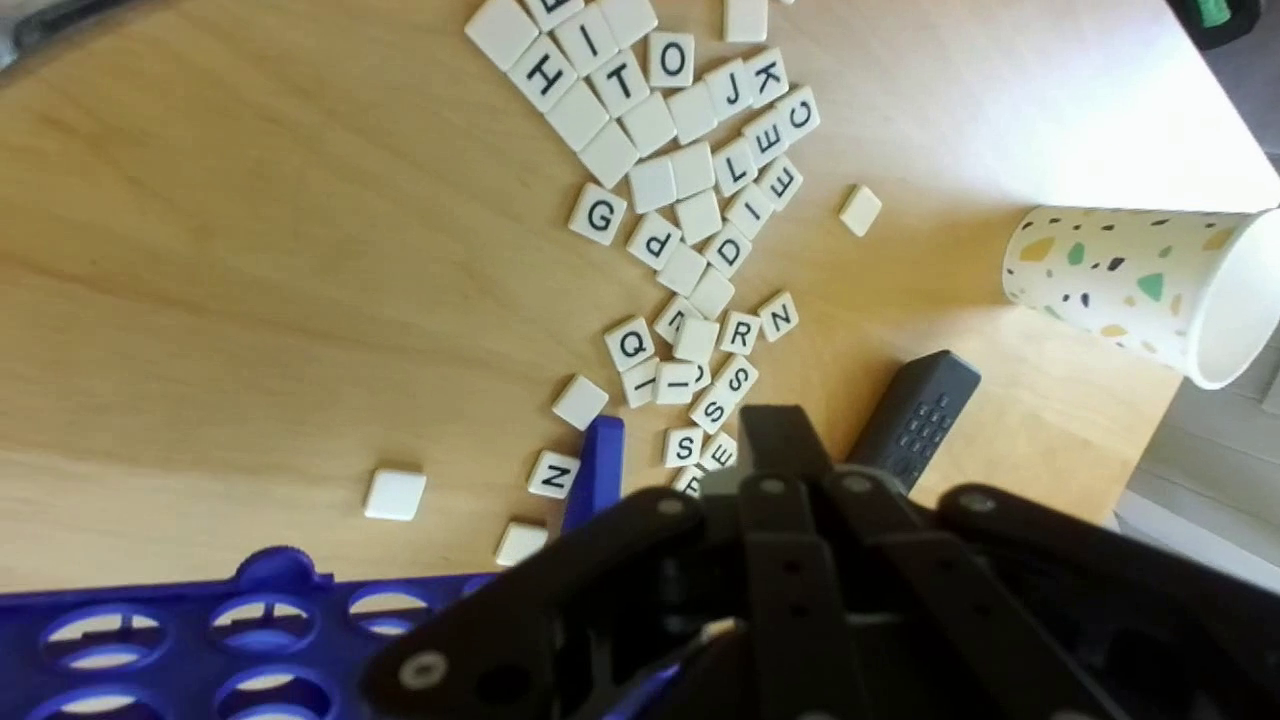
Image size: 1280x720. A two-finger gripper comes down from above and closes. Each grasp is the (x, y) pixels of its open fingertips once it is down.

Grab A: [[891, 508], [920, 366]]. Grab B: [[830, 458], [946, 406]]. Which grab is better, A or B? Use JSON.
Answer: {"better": "B", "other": "finger_hits_object"}

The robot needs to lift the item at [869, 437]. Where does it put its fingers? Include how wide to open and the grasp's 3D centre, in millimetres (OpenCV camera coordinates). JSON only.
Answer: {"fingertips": [[887, 478], [925, 329]], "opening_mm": 89, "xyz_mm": [144, 23, 407]}

